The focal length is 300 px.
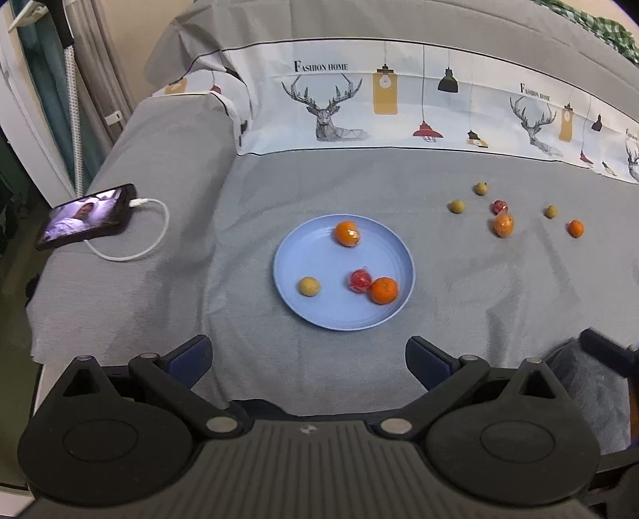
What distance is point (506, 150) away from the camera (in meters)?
0.614

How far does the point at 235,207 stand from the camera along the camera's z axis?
1.729 ft

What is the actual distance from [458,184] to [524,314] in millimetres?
304

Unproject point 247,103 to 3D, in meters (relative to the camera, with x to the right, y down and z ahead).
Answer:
(-0.150, -0.386, 0.617)

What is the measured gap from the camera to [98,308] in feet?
0.800

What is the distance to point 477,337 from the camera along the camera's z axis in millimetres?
360

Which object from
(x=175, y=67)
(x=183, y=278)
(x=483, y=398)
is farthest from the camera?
(x=175, y=67)

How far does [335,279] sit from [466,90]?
2.054ft

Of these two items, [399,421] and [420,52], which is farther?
[420,52]

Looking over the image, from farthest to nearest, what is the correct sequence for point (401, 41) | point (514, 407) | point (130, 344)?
1. point (401, 41)
2. point (130, 344)
3. point (514, 407)

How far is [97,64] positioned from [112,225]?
2.566 feet

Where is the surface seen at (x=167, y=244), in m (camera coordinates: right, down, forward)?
(-0.169, -0.026, 0.321)

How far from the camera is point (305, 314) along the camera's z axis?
0.384 meters

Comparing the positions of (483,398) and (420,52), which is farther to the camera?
(420,52)

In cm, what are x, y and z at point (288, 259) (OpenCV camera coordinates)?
(-3.4, -1.1, 44.1)

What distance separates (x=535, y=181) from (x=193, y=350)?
2.536ft

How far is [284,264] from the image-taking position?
0.433 metres

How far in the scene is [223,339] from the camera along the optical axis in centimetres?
37.6

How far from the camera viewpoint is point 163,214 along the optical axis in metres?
0.317

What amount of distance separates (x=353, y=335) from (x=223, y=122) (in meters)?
0.446

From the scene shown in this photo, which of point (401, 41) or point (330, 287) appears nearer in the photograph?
point (330, 287)

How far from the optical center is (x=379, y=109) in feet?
2.153

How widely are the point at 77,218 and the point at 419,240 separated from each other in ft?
1.664
